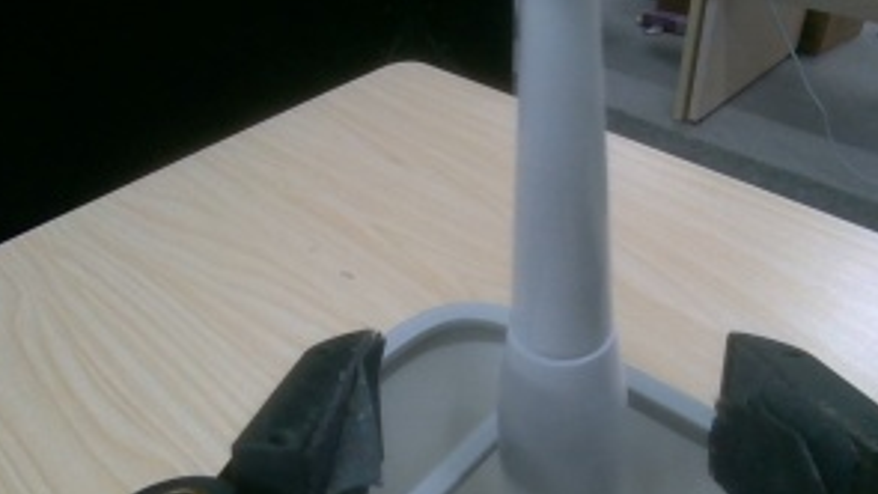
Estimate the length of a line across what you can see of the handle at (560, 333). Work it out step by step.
Actual size ≈ 1.6 cm
Endpoints: (507, 333), (614, 333)
Size in the image = 614 − 507 = 107 px
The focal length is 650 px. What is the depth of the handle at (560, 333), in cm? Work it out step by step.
Distance = focal length × actual size ÷ size in the image = 650 × 1.6 ÷ 107 = 9.7 cm
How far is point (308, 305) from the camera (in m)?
0.33
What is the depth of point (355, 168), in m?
0.42
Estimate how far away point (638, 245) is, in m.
0.35
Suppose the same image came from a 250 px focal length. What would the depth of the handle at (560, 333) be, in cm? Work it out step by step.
Distance = focal length × actual size ÷ size in the image = 250 × 1.6 ÷ 107 = 3.7 cm
